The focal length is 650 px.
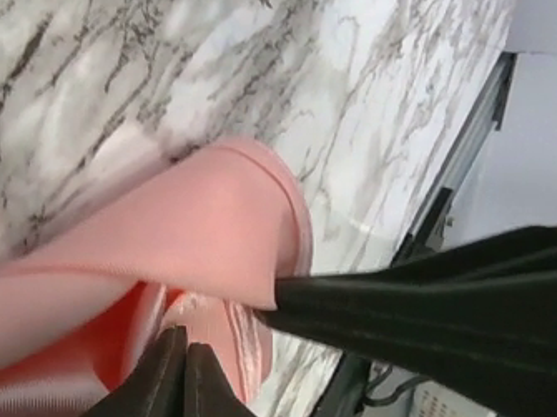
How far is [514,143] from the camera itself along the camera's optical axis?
2.573 feet

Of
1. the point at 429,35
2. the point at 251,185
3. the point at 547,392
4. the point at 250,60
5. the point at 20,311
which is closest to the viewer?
the point at 20,311

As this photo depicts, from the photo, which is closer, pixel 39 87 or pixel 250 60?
pixel 39 87

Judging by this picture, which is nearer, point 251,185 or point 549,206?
point 251,185

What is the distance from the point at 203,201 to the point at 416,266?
0.060 m

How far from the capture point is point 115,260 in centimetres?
11.8

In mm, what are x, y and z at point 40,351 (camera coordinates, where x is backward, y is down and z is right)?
(-112, 26, -43)

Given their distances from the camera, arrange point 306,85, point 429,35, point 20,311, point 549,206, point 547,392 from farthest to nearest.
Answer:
1. point 549,206
2. point 429,35
3. point 306,85
4. point 547,392
5. point 20,311

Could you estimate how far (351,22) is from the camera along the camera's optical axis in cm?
25.4

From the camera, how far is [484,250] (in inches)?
6.79

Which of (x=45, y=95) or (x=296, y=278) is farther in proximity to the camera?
(x=296, y=278)

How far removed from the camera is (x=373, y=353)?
0.465ft

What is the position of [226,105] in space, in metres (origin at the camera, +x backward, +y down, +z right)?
(-0.180, -0.028, -0.014)

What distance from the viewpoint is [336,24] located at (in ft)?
0.786

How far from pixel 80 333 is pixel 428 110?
0.350 m

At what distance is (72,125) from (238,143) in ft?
0.159

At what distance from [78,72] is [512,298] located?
0.093 m

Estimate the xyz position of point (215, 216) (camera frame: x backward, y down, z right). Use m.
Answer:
(-0.142, 0.002, -0.014)

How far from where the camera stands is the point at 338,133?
0.278 metres

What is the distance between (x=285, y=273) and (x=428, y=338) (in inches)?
1.53

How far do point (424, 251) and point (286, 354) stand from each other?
0.278 meters

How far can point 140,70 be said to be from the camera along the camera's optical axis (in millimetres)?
139

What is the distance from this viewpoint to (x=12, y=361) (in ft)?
0.344
